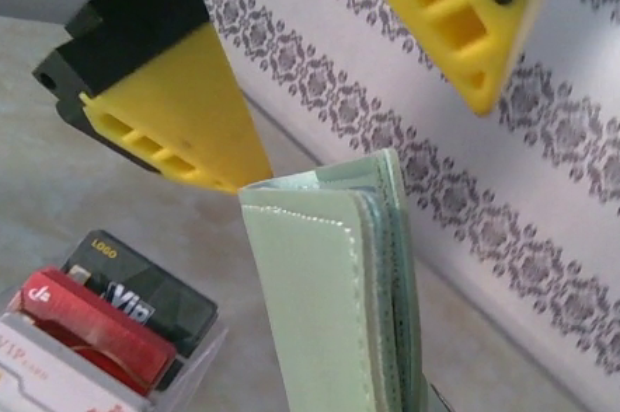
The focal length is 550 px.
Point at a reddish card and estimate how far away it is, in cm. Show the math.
Pixel: (111, 339)
Edge pixels: (26, 283), (162, 373)
Size in pixels = sqrt((162 - 26)^2 + (373 - 283)^2) = 163 px
Real size ≈ 8.7 cm
Depth = focal length * real size / size in pixels = 550 * 8.7 / 163 = 29.4 cm
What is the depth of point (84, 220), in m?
0.426
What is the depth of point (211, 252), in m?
0.470
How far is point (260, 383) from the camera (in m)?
0.391
